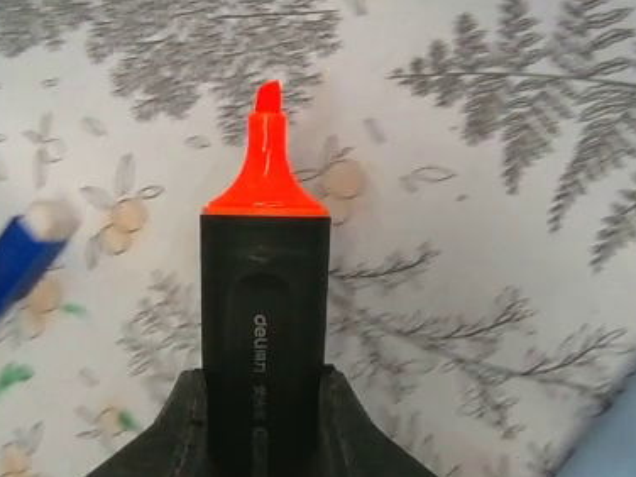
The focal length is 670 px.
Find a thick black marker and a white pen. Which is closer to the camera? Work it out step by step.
Thick black marker: pixel (266, 229), depth: about 13.0 cm
White pen: pixel (32, 237), depth: about 18.0 cm
Depths: 13.0 < 18.0
Closer to the camera: thick black marker
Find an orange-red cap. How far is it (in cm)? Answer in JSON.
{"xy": [266, 190], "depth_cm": 13.5}
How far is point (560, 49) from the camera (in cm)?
14.9
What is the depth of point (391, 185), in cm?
16.2
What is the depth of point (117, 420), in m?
0.188
